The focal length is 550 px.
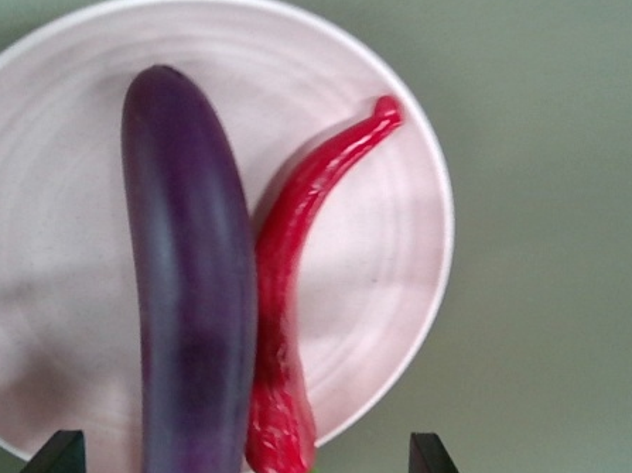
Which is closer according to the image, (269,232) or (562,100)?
(269,232)

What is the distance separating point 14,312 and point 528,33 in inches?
9.20

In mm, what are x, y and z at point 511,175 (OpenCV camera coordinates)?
(90, -28, 259)

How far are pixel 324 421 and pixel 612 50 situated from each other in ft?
0.696

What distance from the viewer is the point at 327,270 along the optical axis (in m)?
0.233

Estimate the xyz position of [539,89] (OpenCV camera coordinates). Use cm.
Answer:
(9.8, -6.5, 24.7)

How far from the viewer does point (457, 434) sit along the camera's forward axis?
1.014 ft

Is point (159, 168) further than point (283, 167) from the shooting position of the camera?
No

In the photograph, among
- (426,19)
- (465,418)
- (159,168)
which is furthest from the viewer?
(465,418)

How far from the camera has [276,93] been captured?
0.643ft

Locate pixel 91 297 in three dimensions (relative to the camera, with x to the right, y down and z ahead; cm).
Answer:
(-8.6, 2.3, 20.4)

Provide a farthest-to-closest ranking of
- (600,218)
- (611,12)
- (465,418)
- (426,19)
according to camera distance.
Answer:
(465,418)
(600,218)
(611,12)
(426,19)

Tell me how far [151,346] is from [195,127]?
0.068m

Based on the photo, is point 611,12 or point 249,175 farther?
point 611,12

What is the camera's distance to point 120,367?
0.219 m

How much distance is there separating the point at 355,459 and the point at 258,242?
0.480 feet

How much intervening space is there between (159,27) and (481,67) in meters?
0.135

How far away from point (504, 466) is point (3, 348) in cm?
28.2

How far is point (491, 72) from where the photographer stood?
9.30 inches

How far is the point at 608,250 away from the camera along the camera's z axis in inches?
11.67

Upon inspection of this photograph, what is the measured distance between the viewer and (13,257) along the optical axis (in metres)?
0.187

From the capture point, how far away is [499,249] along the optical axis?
27.2cm

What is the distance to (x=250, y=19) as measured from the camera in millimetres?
176
